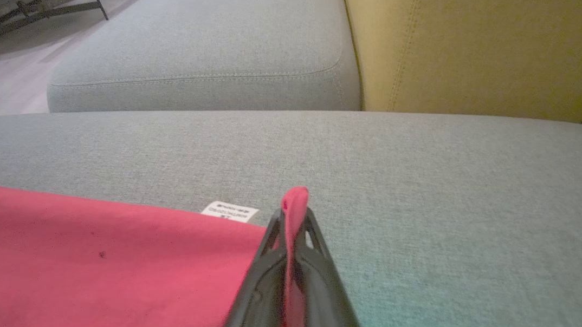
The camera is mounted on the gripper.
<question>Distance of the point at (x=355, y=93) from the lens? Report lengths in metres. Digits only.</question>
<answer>0.452</answer>
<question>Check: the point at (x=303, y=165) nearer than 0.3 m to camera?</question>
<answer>Yes.</answer>
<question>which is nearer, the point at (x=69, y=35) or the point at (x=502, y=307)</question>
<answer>point at (x=502, y=307)</answer>
